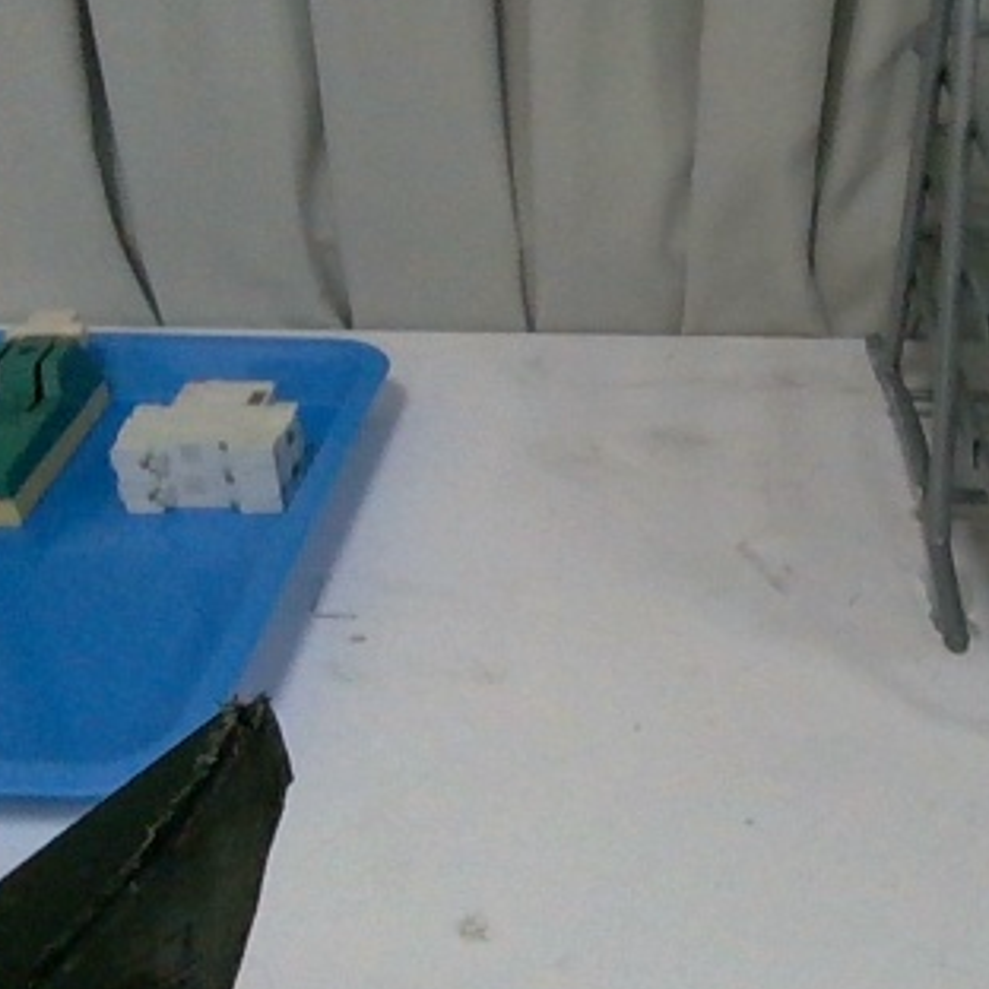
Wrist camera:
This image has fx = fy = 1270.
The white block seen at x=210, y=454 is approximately 8.2 cm in width.
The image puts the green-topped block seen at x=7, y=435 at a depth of 57.2 cm.
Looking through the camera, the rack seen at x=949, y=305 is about 49.8 cm away.
